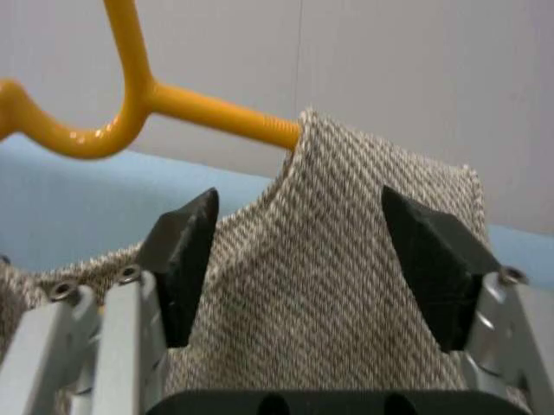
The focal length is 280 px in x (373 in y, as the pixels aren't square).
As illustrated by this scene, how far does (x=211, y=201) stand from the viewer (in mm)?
128
